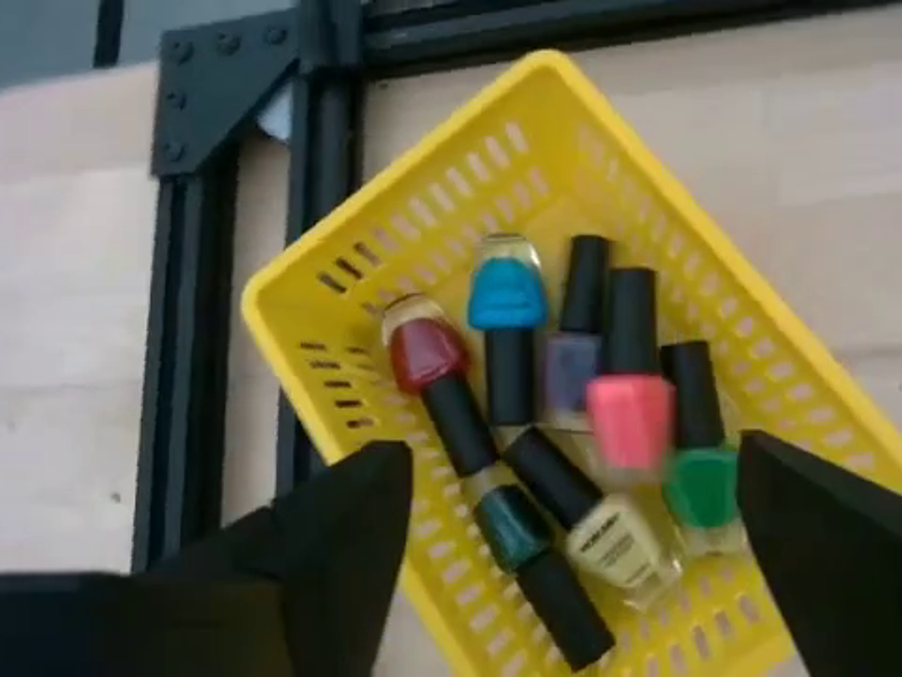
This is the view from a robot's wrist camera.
### Estimate the gripper-frame move that brings the fingertips to the yellow plastic basket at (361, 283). I need it in cm.
Roughly 5.8 cm left, 0.9 cm up and 8.7 cm forward.

### What side-to-side motion aligns the claw with the pink nail polish bottle? I need it in cm.
It comes to 2.1 cm right.

### Along the approach vector, what's the offset from the TCP to the pink nail polish bottle? I need it in cm.
Around 5.9 cm forward.

